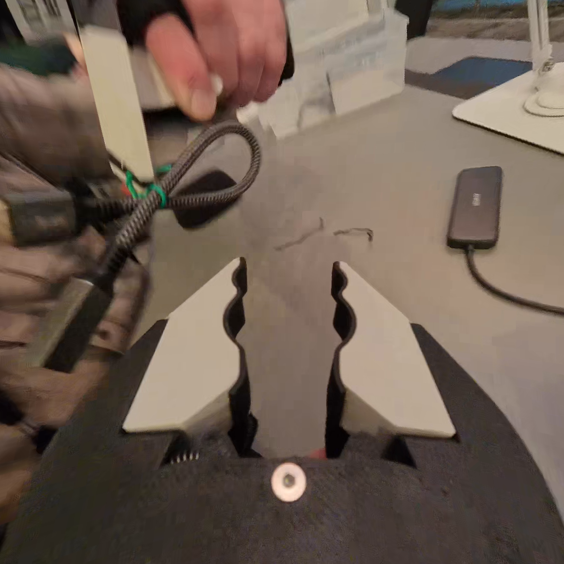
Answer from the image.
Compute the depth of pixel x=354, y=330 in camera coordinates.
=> 89 mm
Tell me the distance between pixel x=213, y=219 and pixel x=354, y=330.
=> 437 mm
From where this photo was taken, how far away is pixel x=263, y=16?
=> 161 mm
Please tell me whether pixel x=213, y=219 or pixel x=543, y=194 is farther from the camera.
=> Pixel x=213, y=219
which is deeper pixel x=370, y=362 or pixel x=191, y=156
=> Pixel x=191, y=156
